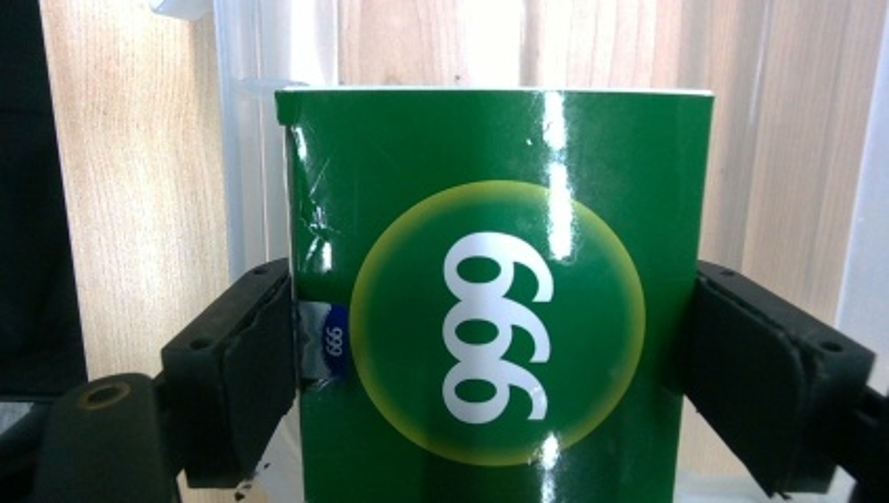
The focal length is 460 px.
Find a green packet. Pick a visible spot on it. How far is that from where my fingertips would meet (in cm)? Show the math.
Where the fingertips would meet: pixel (479, 277), depth ≈ 11.2 cm
Green packet: pixel (495, 206), depth ≈ 7.7 cm
Ahead = object depth - fingertip depth = 7.7 - 11.2 = -3.5 cm
Right of the fingertips ≈ 0.0 cm
Down from the fingertips ≈ -1.4 cm
Distance = √(ahead² + right² + down²) = √((-3.5)² + 0.0² + (-1.4)²) = 3.8 cm
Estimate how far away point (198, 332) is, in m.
0.07
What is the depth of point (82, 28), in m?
0.17
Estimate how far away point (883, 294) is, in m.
0.21
